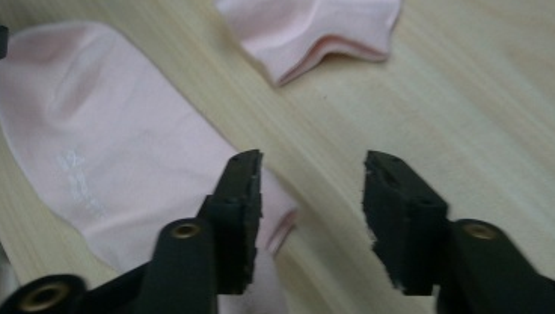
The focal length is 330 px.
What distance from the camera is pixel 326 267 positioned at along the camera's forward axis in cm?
13.5

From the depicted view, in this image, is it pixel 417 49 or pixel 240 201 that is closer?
pixel 240 201

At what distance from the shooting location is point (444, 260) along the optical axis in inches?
2.74

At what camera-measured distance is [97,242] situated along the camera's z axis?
152 mm

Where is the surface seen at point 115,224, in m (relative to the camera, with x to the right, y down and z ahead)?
(-0.075, 0.031, 0.154)

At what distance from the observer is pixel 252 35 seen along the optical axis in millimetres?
167

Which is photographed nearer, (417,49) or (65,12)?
(417,49)

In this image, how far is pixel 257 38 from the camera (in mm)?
168

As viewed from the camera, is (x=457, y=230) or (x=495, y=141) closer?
(x=457, y=230)

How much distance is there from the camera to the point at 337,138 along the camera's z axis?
15.0cm

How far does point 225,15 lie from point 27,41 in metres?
0.126

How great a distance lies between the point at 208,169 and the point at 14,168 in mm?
105

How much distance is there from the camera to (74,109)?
17.5 centimetres

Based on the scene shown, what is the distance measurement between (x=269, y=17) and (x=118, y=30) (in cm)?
8.9

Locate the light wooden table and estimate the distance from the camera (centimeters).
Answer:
[509, 104], 14.3 centimeters

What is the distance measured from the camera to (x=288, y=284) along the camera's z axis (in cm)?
13.6

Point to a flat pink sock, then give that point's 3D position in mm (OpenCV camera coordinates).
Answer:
(107, 157), at (-84, 0, 164)

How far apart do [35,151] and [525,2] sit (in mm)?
258

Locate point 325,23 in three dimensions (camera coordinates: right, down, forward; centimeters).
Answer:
(2.3, -6.4, 15.6)
